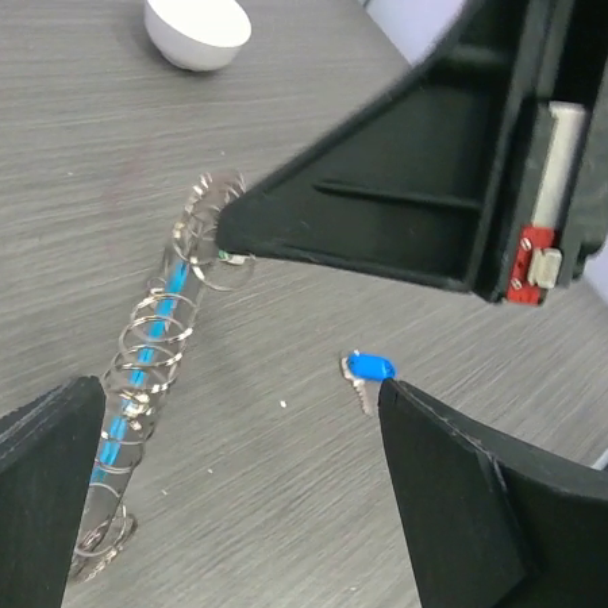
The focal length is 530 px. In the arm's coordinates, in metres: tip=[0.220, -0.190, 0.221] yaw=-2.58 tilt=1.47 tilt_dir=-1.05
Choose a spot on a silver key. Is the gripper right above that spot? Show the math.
Silver key: at (357, 384)
Going straight down, the gripper lands at: (112, 537)
Error right in the picture: about 0.181 m
Error up in the picture: about 0.133 m
Picture right, in the arm's axes = (cos(yaw), sin(yaw)) = (cos(-2.58), sin(-2.58)) = (-0.846, -0.533)
Picture up, in the arm's axes = (-sin(yaw), cos(yaw)) = (0.533, -0.846)
Move = error right * picture right + error up * picture up = 0.181 * (-0.846, -0.533) + 0.133 * (0.533, -0.846) = (-0.082, -0.209) m
Goal = tip + move = (0.220, -0.190) + (-0.082, -0.209) = (0.138, -0.399) m
Length of the move = sqrt((-0.082)^2 + (-0.209)^2) = 0.225 m
Lined up (within 0.02 m)? 0.225 >= 0.02, so no
